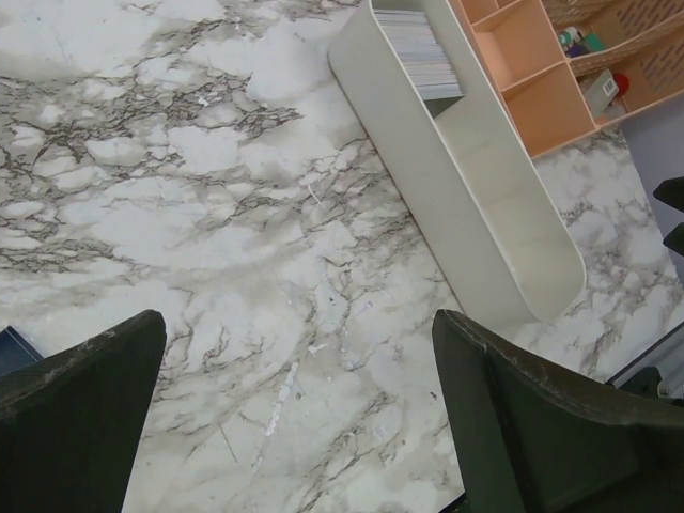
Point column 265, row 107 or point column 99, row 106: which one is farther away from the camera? Point column 265, row 107 is deeper.
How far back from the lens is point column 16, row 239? About 0.287 m.
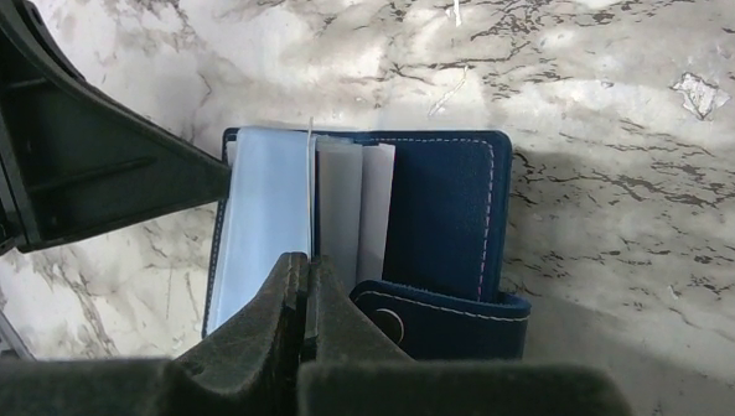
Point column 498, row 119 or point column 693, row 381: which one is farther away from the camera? Point column 498, row 119 is deeper.
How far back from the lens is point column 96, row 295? About 0.351 m.
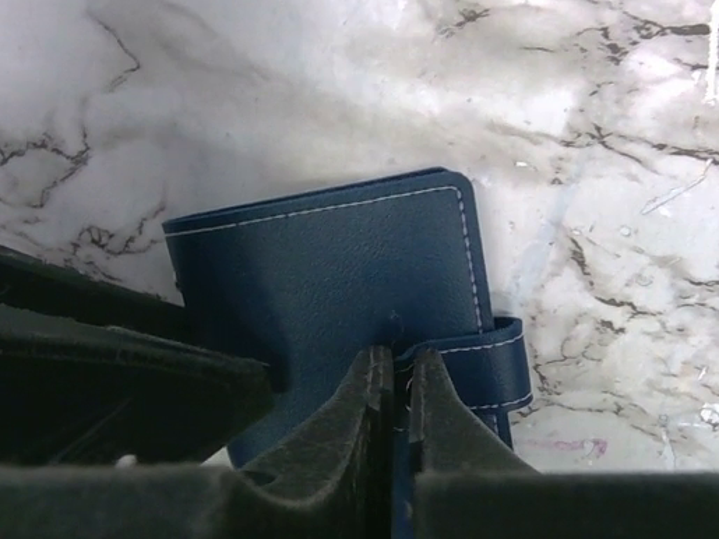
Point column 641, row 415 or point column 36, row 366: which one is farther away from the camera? Point column 641, row 415 is deeper.
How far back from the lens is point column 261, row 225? About 0.153 m.
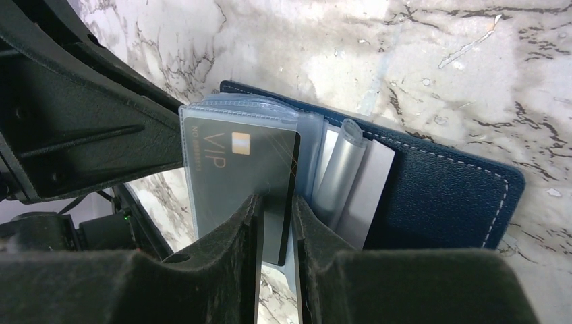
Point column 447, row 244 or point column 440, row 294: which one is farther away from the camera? Point column 447, row 244 is deeper.
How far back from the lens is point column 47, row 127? About 0.128 m.
